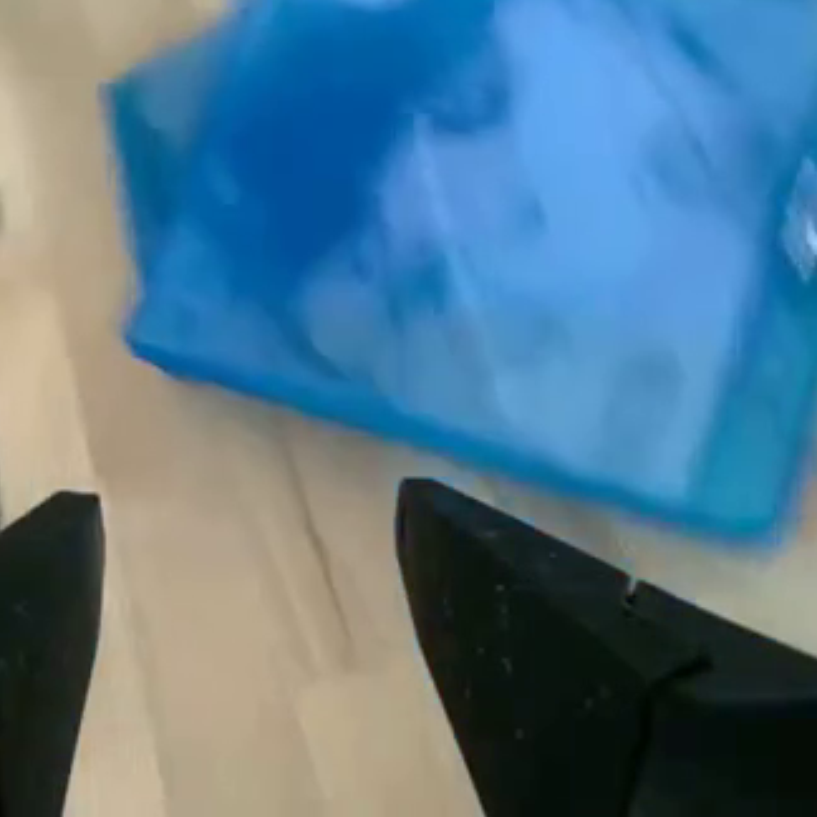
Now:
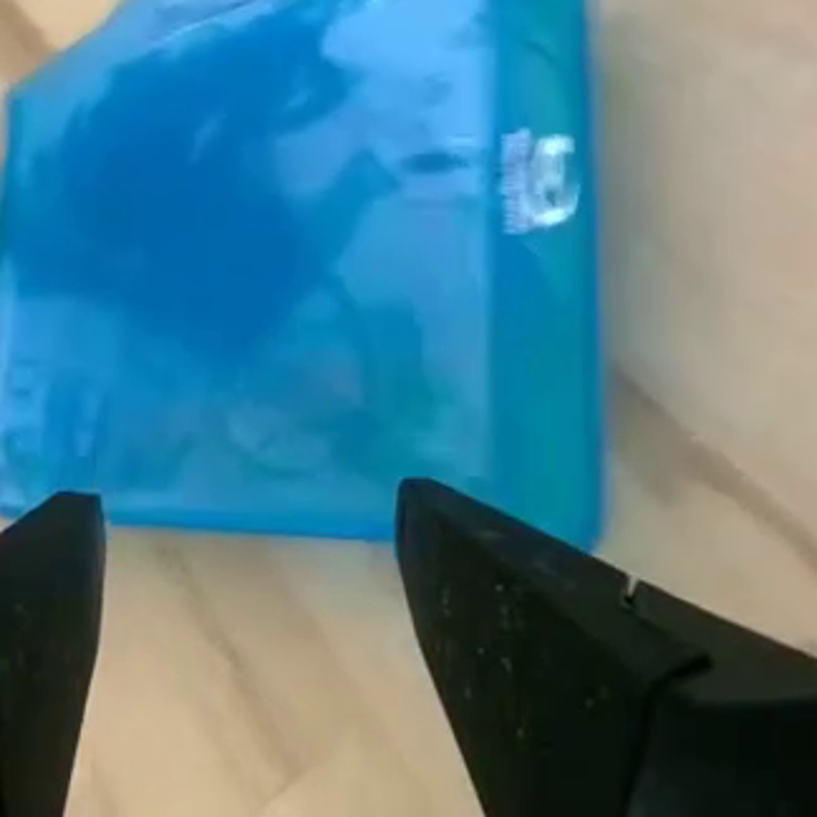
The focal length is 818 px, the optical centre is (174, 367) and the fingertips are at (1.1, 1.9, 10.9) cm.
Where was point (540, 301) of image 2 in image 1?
[789, 326]
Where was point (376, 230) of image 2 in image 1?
[647, 198]
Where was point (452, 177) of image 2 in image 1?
[735, 187]
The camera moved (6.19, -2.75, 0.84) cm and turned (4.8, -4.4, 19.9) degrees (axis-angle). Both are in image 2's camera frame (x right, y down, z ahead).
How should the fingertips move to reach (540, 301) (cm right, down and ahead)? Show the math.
Match in image 1: (789, 326)
Lens distortion: small
With the camera's turn undone = (789, 326) rotated by (-4.8, 4.4, -19.9) degrees = (841, 164)
Shift in x = 841 - 540 = 301 px
Pixels from centre = 841 - 174 = 667 px
Depth = (focal length × move right - pixels from centre × move ahead) / shift = (818 × 6.19 - 667 × 0.84) / 301 = (5063.42 - 560.28) / 301 = 4503.14 / 301 = 15.0 cm
Right of the camera = (x - centre x) × depth / focal length = (540 - 174) × 15.0 / 818 = 6.7 cm
Down from the camera = (y - centre y) × depth / focal length = (301 - 367) × 15.0 / 818 = -1.2 cm
From the fingertips = (right, down, depth) - fingertips = (6.7, -1.2, 15.0) - (1.1, 1.9, 10.9) = (5.6, -3.1, 4.1) cm
Would the fingertips close on that exact spot? no
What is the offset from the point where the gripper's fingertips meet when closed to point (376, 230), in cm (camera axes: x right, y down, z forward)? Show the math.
Match in image 1: (647, 198)
Lens distortion: small
With the camera's turn undone = (647, 198) rotated by (-4.8, 4.4, -19.9) degrees = (644, 97)
Shift in x = 644 - 376 = 268 px
Pixels from centre = 644 - 174 = 470 px
Depth = (focal length × move right - pixels from centre × move ahead) / shift = (818 × 6.19 - 470 × 0.84) / 268 = (5063.42 - 394.8) / 268 = 4668.62 / 268 = 17.4 cm
Right of the camera = (x - centre x) × depth / focal length = (376 - 174) × 17.4 / 818 = 4.3 cm
Down from the camera = (y - centre y) × depth / focal length = (230 - 367) × 17.4 / 818 = -2.9 cm
From the fingertips = (right, down, depth) - fingertips = (4.3, -2.9, 17.4) - (1.1, 1.9, 10.9) = (3.2, -4.8, 6.5) cm
Would the fingertips close on that exact spot? no
